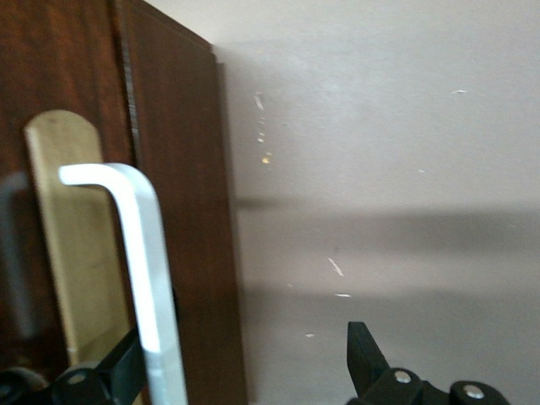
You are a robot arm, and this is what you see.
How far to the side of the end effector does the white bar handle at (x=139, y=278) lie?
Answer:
Left by 3.8 centimeters.
